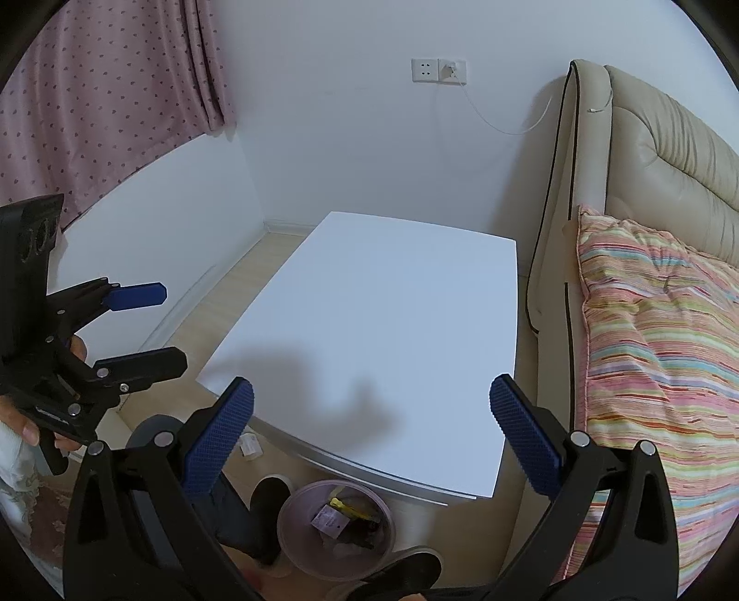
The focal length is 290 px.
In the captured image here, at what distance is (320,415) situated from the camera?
10.38 inches

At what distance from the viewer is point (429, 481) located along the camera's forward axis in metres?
0.21

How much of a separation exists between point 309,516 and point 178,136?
4.597 ft

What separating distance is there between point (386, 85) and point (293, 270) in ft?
2.49

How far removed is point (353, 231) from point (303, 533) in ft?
2.07

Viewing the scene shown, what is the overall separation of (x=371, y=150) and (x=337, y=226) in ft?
2.03

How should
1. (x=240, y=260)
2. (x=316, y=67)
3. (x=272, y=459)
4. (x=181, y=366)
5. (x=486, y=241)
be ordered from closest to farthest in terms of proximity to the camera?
(x=181, y=366), (x=486, y=241), (x=272, y=459), (x=316, y=67), (x=240, y=260)

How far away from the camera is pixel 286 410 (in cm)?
26.9

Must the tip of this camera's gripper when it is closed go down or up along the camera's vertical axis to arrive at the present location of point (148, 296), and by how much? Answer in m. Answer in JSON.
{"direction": "up", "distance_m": 0.039}

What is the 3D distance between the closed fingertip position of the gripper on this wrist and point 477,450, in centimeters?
17.0

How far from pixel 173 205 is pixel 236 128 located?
0.47 meters

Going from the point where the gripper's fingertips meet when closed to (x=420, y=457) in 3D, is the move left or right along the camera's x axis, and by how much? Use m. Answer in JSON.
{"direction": "right", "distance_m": 0.044}

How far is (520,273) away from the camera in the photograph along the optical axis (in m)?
1.06

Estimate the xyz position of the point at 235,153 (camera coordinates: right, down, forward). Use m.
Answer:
(-0.632, -0.687, 1.100)

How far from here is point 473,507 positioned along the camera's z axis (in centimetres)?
52.3

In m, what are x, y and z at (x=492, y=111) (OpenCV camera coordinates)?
(0.381, -0.590, 0.685)

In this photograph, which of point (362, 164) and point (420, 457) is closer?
point (420, 457)

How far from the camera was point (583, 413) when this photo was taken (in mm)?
326

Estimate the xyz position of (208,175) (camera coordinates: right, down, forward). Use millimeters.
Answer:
(-703, -542, 1013)

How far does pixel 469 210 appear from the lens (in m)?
0.97

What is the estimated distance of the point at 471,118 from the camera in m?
0.73

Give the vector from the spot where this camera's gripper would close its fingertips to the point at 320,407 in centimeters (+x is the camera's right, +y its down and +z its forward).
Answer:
(-5.1, 7.1, 14.1)

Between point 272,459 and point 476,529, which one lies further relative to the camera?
point 272,459

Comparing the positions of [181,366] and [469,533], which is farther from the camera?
[469,533]

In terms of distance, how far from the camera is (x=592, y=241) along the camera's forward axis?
18.33 inches

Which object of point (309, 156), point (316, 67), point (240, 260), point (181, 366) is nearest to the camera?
point (181, 366)

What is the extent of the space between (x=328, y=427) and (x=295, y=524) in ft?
1.30
